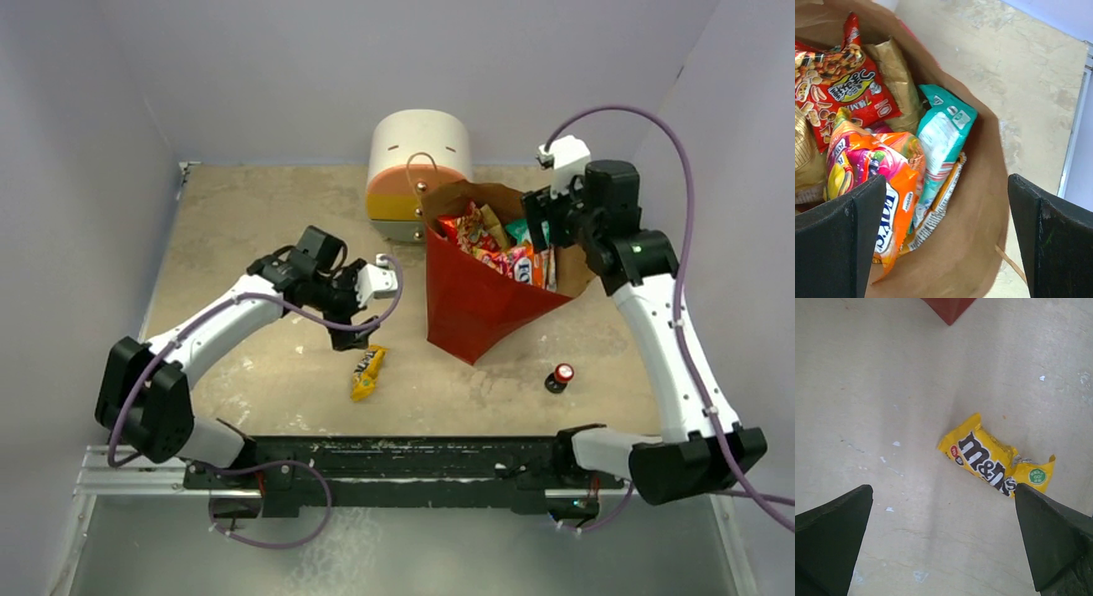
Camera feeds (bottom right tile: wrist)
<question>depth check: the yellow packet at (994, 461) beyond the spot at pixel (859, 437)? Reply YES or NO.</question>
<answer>NO</answer>
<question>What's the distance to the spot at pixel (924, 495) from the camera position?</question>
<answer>around 260 mm</answer>
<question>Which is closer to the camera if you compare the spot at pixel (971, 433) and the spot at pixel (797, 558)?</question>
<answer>the spot at pixel (797, 558)</answer>
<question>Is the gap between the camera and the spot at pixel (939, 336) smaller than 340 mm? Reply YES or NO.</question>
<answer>YES</answer>
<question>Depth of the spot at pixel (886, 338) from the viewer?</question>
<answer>around 239 mm</answer>
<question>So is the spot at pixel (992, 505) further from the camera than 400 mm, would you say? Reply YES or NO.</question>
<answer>NO</answer>
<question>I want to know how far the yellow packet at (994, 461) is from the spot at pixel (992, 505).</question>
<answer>around 71 mm</answer>
